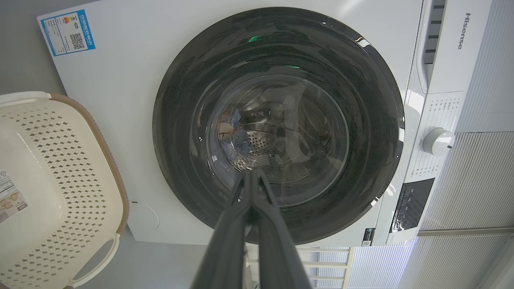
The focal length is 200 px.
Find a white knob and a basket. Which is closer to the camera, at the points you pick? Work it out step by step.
White knob: at (439, 139), depth ≈ 33.6 cm
Basket: at (65, 205), depth ≈ 38.6 cm
Depths: 33.6 < 38.6
Answer: white knob
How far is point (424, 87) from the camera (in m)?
0.313
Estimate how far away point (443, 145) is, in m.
0.340
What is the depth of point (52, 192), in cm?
37.2
